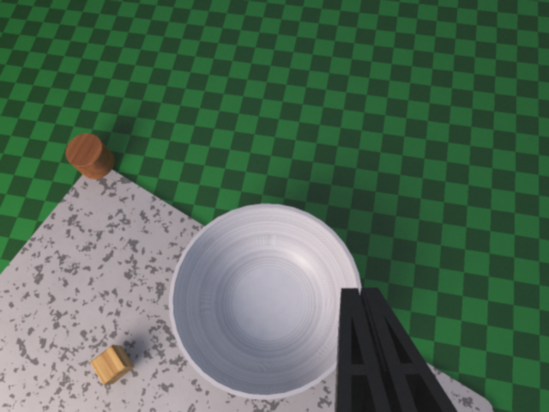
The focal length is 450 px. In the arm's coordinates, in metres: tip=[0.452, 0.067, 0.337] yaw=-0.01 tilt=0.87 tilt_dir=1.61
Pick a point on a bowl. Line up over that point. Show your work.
Bowl: at (262, 300)
Going straight down, the gripper lands at: (321, 348)
Gap right in the picture ≈ -0.046 m
Gap up in the picture ≈ 0.040 m
Picture right, in the arm's axes = (cos(yaw), sin(yaw)) = (cos(-0.01), sin(-0.01)) = (1.000, -0.010)
Picture up, in the arm's axes = (-sin(yaw), cos(yaw)) = (0.010, 1.000)
Move = gap right × picture right + gap up × picture up = -0.046 × (1.000, -0.010) + 0.040 × (0.010, 1.000) = (-0.046, 0.040) m
Target = tip + move = (0.452, 0.067) + (-0.046, 0.040) = (0.406, 0.107) m
Distance to move = √((-0.046)² + 0.040²) = 0.061 m
Lined up before the move (within 0.02 m)? 0.061 ≥ 0.02, so no
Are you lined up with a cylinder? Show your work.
Cylinder: at (90, 156)
Going straight down, the gripper lands at: (321, 348)
Gap right in the picture ≈ -0.199 m
Gap up in the picture ≈ 0.168 m
Picture right, in the arm's axes = (cos(yaw), sin(yaw)) = (cos(-0.01), sin(-0.01)) = (1.000, -0.010)
Picture up, in the arm's axes = (-sin(yaw), cos(yaw)) = (0.010, 1.000)
Move = gap right × picture right + gap up × picture up = -0.199 × (1.000, -0.010) + 0.168 × (0.010, 1.000) = (-0.197, 0.170) m
Target = tip + move = (0.452, 0.067) + (-0.197, 0.170) = (0.255, 0.237) m
Distance to move = √((-0.197)² + 0.170²) = 0.260 m
Lined up (within 0.02 m)? 0.260 ≥ 0.02, so no
